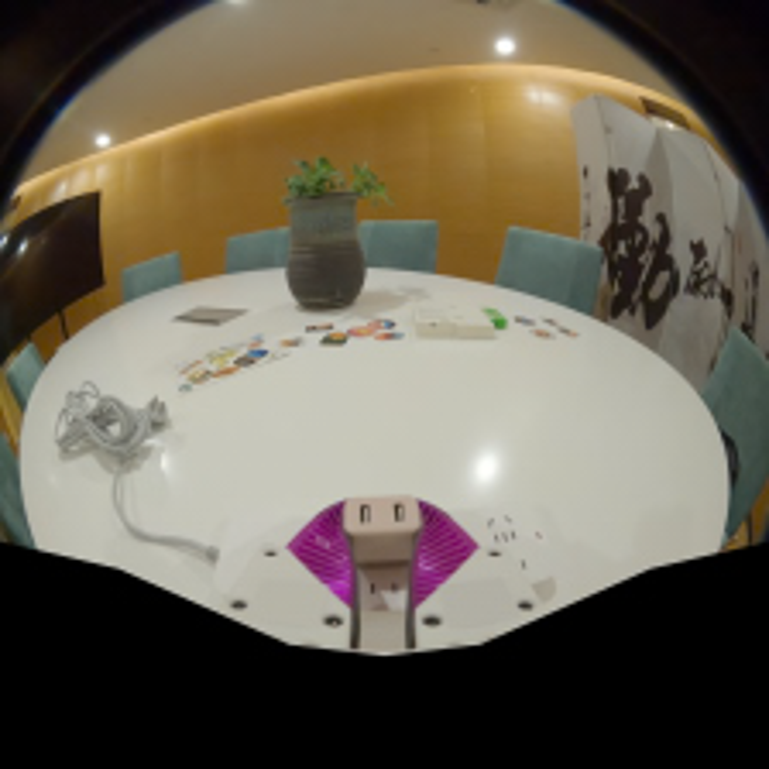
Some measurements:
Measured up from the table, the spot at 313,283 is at 7.5 cm.
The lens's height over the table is 21.0 cm.
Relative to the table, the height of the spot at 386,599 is 3.0 cm.
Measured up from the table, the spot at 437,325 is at 2.3 cm.
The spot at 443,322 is 2.8 cm above the table.
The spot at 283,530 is 3.1 cm above the table.
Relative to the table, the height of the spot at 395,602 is 3.0 cm.
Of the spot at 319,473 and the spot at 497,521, the spot at 497,521 is higher.
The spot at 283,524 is 3.1 cm above the table.
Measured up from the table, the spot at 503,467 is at 0.0 cm.
